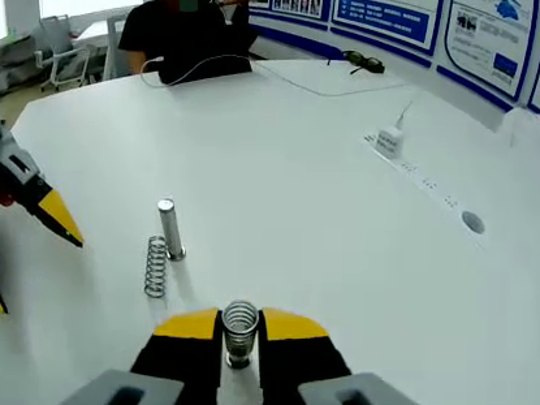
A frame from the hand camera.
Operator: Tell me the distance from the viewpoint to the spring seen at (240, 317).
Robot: 11.7cm.
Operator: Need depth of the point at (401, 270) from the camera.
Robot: 23.0cm.
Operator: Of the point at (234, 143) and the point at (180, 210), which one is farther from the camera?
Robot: The point at (234, 143).
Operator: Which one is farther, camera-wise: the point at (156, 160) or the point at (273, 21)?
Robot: The point at (273, 21).
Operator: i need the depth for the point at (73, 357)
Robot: 13.2cm.
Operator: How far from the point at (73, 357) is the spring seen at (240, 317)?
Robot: 13.4cm.
